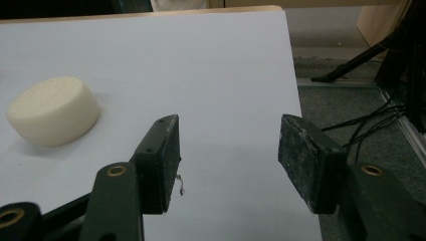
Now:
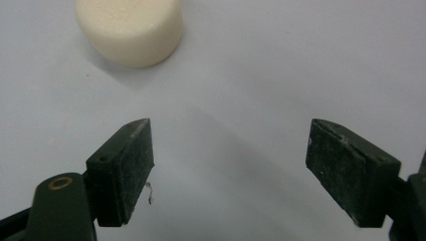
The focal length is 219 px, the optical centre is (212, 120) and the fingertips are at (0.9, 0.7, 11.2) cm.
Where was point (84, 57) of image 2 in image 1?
[19, 154]
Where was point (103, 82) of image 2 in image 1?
[35, 163]
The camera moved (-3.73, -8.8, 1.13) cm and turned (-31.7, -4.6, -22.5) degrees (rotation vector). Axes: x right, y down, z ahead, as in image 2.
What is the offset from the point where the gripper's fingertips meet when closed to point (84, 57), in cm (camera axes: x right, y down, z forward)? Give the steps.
Same point in image 1: (19, 154)
Lens distortion: small
With the camera's turn undone = (19, 154) rotated by (31.7, 4.6, 22.5) degrees = (46, -53)
Shift in y = -53 - 57 = -110 px
Pixels from centre = -53 - 120 = -173 px
Depth = (focal length * move down - pixels from centre * move ahead) / shift = (219 * (-8.8) - (-173) * 1.13) / (-110) = (-1927.2 - (-195.49)) / (-110) = -1731.71 / (-110) = 15.7 cm
Right of the camera = (x - centre x) * depth / focal length = (84 - 212) * 15.7 / 219 = -9.2 cm
Down from the camera = (y - centre y) * depth / focal length = (57 - 120) * 15.7 / 219 = -4.5 cm
Offset = (right, down, depth) - fingertips = (-9.2, -4.5, 15.7) - (0.9, 0.7, 11.2) = (-10.1, -5.2, 4.5) cm
Between the fingers? no
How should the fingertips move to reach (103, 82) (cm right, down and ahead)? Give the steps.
Same point in image 1: (35, 163)
Lens distortion: small
With the camera's turn undone = (35, 163) rotated by (31.7, 4.6, 22.5) degrees = (62, -34)
Shift in y = -34 - 82 = -116 px
Pixels from centre = -34 - 120 = -154 px
Depth = (focal length * move down - pixels from centre * move ahead) / shift = (219 * (-8.8) - (-154) * 1.13) / (-116) = (-1927.2 - (-174.02)) / (-116) = -1753.18 / (-116) = 15.1 cm
Right of the camera = (x - centre x) * depth / focal length = (103 - 212) * 15.1 / 219 = -7.5 cm
Down from the camera = (y - centre y) * depth / focal length = (82 - 120) * 15.1 / 219 = -2.6 cm
Offset = (right, down, depth) - fingertips = (-7.5, -2.6, 15.1) - (0.9, 0.7, 11.2) = (-8.4, -3.3, 3.9) cm
Between the fingers? no
